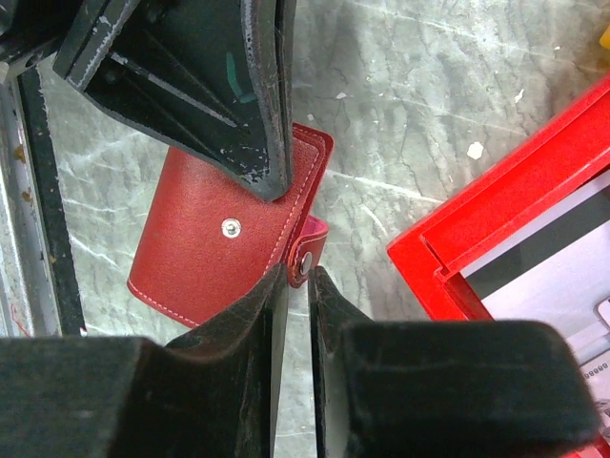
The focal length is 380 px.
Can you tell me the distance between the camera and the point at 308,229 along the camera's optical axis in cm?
18.0

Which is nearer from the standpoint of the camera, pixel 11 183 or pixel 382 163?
pixel 382 163

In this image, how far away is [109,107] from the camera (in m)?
0.12

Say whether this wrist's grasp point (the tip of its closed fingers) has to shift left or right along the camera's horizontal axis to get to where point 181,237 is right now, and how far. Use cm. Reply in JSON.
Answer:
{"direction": "left", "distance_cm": 5.7}

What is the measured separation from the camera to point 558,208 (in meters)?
0.16

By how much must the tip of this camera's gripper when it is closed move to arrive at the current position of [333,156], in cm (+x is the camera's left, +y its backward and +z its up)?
(-1.3, -3.5, 5.1)

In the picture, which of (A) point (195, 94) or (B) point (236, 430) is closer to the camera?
(B) point (236, 430)

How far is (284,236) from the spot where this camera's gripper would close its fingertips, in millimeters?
25

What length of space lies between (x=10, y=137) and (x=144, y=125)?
0.16 metres

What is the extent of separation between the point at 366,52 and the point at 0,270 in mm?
243

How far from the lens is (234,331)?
84mm

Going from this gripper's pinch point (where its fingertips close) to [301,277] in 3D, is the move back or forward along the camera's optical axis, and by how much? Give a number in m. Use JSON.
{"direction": "forward", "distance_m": 0.031}

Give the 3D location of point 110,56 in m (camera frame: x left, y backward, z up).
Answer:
(0.057, -0.104, 0.048)

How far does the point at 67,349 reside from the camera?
0.03 m

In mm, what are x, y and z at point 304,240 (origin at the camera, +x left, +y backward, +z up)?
(4, -175, -7)

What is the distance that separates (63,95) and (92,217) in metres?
0.07

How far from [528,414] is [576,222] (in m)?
0.16

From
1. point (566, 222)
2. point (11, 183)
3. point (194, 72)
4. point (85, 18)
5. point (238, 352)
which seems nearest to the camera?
point (238, 352)

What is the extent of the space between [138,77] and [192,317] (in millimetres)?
107

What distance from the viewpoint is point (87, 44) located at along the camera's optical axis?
0.10 meters

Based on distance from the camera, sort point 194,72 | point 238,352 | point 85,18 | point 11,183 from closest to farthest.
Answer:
point 238,352
point 85,18
point 194,72
point 11,183

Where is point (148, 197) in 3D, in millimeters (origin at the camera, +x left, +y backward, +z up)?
(89, -203, 15)

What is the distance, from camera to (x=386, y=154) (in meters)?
0.18

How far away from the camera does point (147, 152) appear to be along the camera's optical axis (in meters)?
0.20

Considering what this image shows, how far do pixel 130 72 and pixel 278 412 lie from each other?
183 mm

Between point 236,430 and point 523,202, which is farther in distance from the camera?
point 523,202

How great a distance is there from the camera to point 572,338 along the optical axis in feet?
0.55
